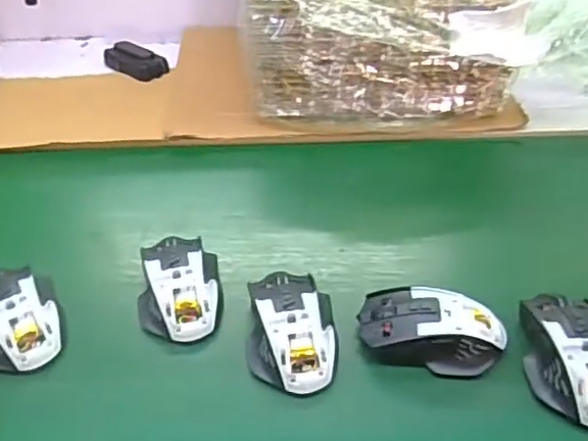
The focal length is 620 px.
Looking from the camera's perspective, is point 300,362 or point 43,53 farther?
point 43,53

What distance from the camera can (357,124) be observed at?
74.8 centimetres

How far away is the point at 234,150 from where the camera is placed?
30.54 inches

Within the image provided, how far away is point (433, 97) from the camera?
0.74 m

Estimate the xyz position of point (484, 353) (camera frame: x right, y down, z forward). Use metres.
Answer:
(0.151, 0.106, 0.512)

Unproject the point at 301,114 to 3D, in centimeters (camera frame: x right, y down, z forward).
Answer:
(0.8, -12.8, 74.8)

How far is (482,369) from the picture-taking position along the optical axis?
515 mm

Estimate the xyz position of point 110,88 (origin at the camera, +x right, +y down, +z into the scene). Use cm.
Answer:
(-25.6, -18.4, 84.2)

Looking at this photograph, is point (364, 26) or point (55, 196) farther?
point (55, 196)

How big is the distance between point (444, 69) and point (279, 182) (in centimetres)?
23.9

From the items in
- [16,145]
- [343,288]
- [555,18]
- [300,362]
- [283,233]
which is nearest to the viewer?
[300,362]

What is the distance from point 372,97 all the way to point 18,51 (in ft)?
1.84

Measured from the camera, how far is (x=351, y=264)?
604mm

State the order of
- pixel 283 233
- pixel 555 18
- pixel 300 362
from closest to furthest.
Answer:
1. pixel 300 362
2. pixel 283 233
3. pixel 555 18

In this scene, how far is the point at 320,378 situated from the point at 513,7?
0.44m

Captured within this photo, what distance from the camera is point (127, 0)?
3.044 ft

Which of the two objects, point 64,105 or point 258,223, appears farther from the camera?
point 64,105

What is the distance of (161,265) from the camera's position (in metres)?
0.55

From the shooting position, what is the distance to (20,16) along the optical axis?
3.038 feet

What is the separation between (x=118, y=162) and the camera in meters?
0.77

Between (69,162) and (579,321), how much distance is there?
0.58m

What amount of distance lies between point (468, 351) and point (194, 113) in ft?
1.43

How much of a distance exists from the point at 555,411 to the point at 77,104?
65.7cm
